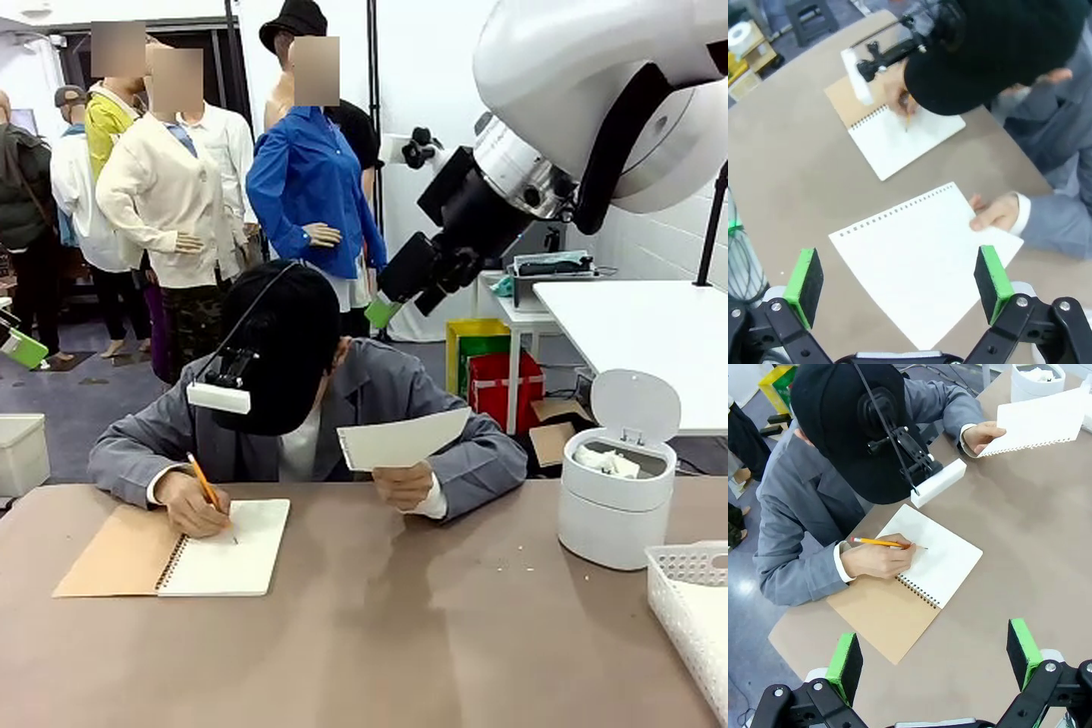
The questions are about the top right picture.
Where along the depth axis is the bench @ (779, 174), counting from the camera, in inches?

22.5 in.

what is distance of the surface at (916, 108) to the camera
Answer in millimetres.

556 mm.

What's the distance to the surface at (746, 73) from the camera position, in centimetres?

163.3 cm.

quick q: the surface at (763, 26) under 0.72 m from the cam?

Nope.

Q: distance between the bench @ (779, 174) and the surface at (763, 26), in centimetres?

196.8 cm.

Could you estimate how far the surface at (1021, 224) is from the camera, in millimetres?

415 mm.

